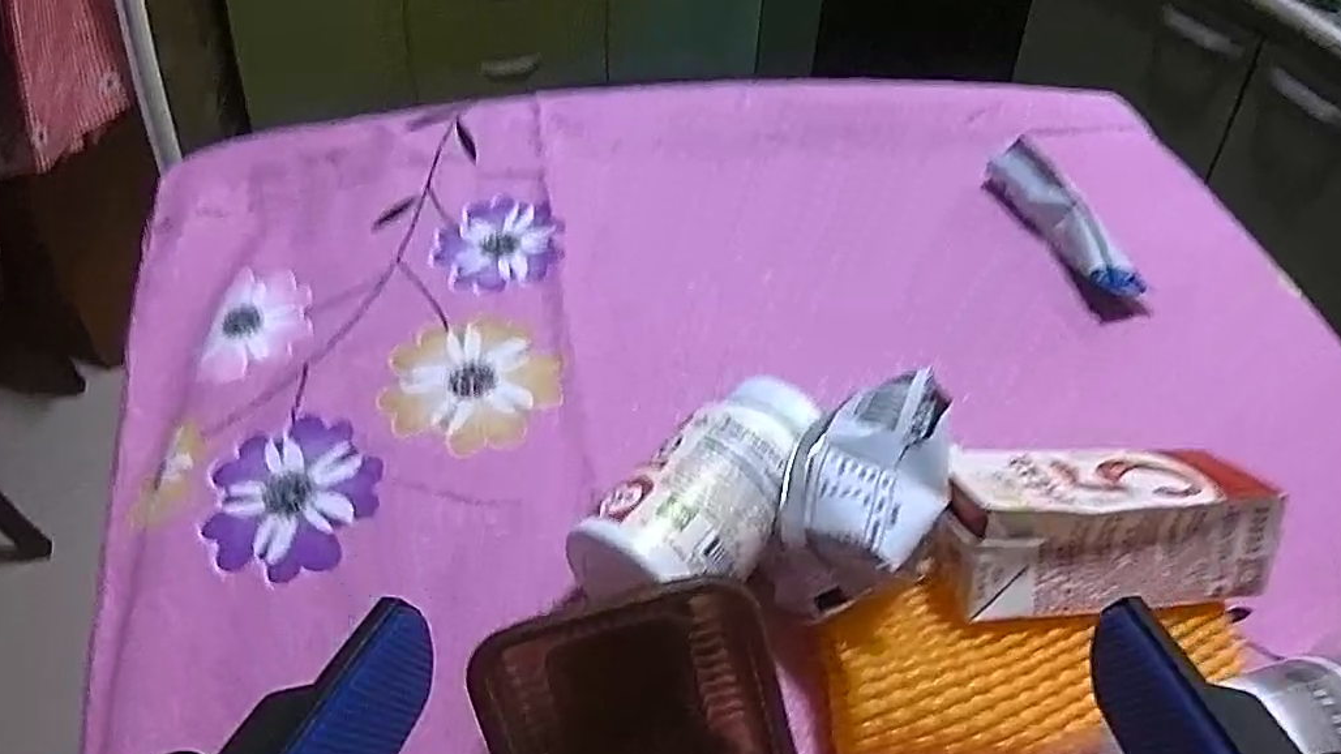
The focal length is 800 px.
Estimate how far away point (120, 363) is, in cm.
117.7
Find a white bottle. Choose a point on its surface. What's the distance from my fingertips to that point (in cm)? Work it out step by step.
Where the fingertips would meet: at (757, 594), depth ≈ 13.1 cm
White bottle: at (697, 510), depth ≈ 21.6 cm
Forward = object depth − fingertip depth = 21.6 − 13.1 = 8.5 cm
Right of the fingertips ≈ -1.6 cm
Down from the fingertips ≈ -0.1 cm
Distance = √(forward² + right² + down²) = √(8.5² + (-1.6)² + (-0.1)²) = 8.6 cm
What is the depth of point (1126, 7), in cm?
92.9
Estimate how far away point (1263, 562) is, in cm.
22.2
